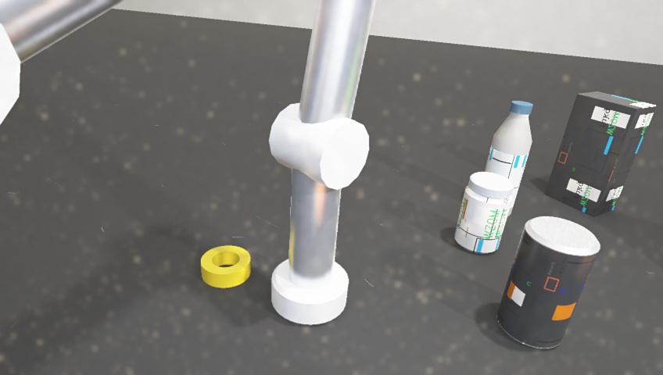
Check whether the distance from the camera to the box at (598,151) is below 38cm. Write 1 for yes and 0 for no. Answer: 0
How far does the jar at (484,212) lie from the point of view of this shot in centimetres? Round it. Answer: 55
Estimate, in the real 3D scene, the distance from the spot at (290,255) to the box at (598,151). In centimetres, please. Round it. Answer: 55
does the bottle at (511,146) exceed 81cm in distance from the camera
Write 1 for yes and 0 for no. Answer: 0
